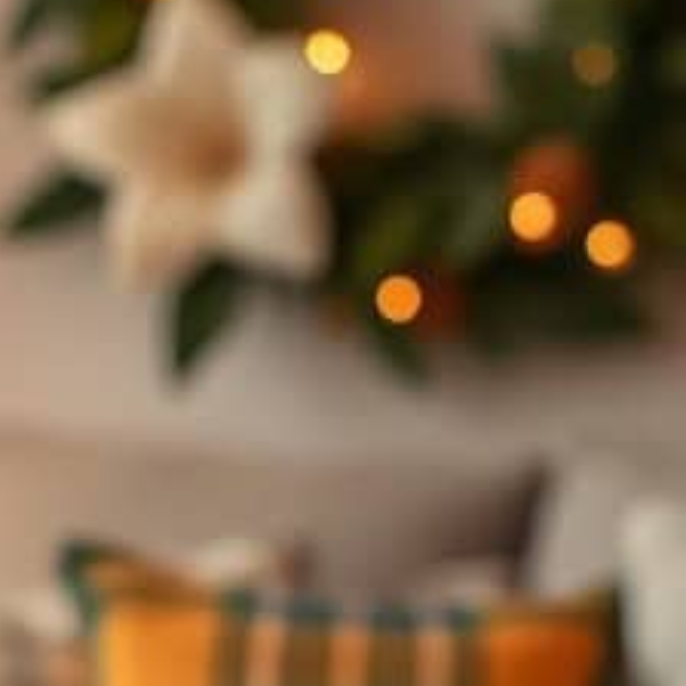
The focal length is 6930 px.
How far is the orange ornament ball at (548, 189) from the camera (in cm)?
301.0
